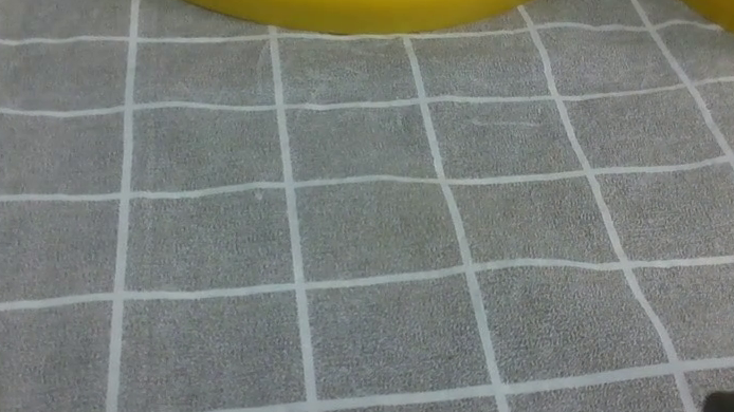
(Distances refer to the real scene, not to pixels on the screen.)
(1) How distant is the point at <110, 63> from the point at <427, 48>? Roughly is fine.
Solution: 11 centimetres.
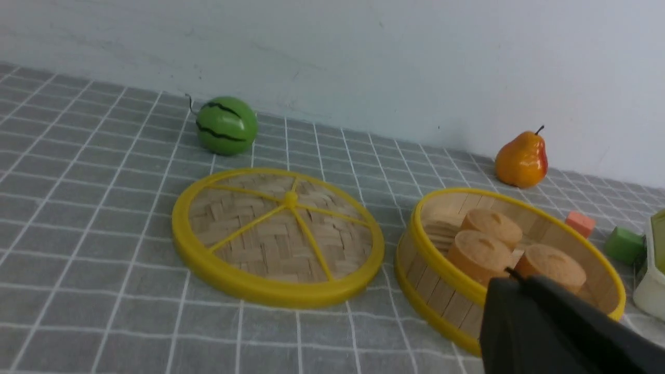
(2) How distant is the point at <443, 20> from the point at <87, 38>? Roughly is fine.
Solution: 52 centimetres.
